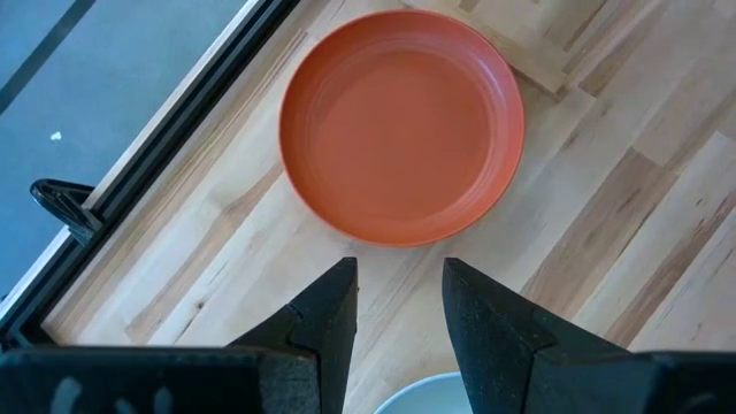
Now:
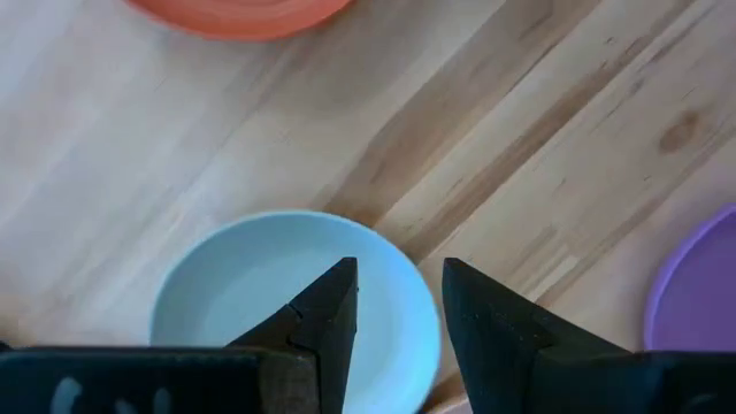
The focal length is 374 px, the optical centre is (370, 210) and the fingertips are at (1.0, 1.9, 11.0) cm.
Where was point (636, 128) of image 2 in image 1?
out of view
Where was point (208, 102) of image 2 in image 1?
[380, 290]
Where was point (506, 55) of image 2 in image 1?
[609, 227]
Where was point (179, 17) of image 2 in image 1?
[358, 232]
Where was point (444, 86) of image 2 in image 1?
[564, 255]
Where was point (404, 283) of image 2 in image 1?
out of view
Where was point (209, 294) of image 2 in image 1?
out of view
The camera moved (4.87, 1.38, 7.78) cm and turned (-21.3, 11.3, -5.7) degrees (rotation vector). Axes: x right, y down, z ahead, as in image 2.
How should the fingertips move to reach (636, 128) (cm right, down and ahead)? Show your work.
Same point in image 1: out of view, so can't triangulate
Depth by eye ≈ 26.1 cm
Right of the camera ≈ 18.9 cm
Down from the camera ≈ -5.8 cm
From the fingertips = (right, down, depth) − fingertips = (18.9, -5.8, 26.1) − (1.0, 1.9, 11.0) = (17.9, -7.7, 15.1) cm
Would closing now pinch that exact spot? no
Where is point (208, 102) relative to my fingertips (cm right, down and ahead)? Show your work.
Same point in image 1: (380, 290)
Lens distortion: small
Corrected for the turn = (380, 290) rotated by (21.3, -11.3, 5.7) degrees = (304, 146)
Disparity in x = 304 − 208 = 96 px
Pixels from centre = 304 − 370 = -66 px
Depth = (focal length × move right − pixels from centre × move ahead) ÷ disparity = (374 × 4.87 − (-66) × 7.78) ÷ 96 = (1821.38 − (-513.48)) ÷ 96 = 2334.86 ÷ 96 = 24.3 cm
Right of the camera = (x − centre x) × depth ÷ focal length = (208 − 370) × 24.3 ÷ 374 = -10.5 cm
Down from the camera = (y − centre y) × depth ÷ focal length = (102 − 210) × 24.3 ÷ 374 = -7.0 cm
From the fingertips = (right, down, depth) − fingertips = (-10.5, -7.0, 24.3) − (1.0, 1.9, 11.0) = (-11.5, -8.9, 13.3) cm
Would closing now pinch that exact spot? no
